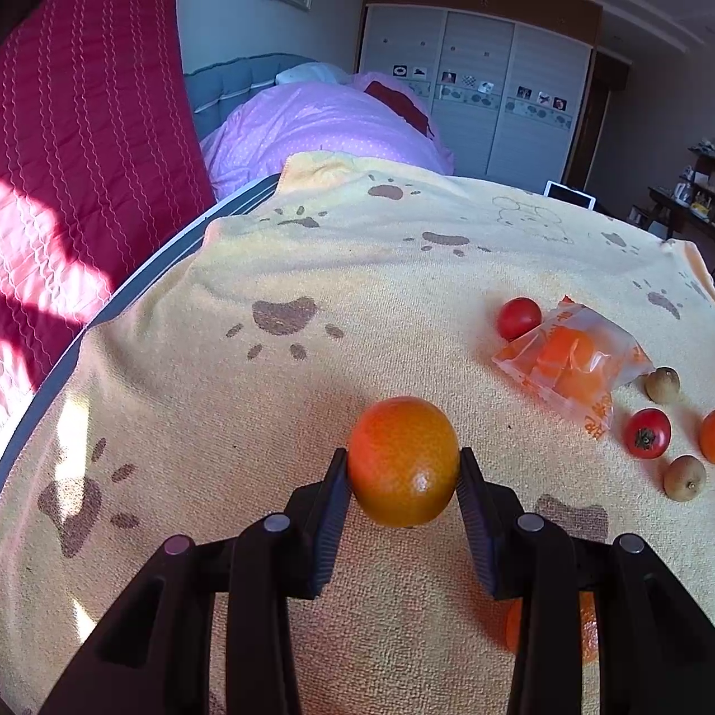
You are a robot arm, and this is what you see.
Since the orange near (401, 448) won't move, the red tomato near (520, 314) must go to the left in the image to meet it.
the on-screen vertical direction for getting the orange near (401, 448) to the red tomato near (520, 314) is up
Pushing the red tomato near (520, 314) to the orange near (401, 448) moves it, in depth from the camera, closer
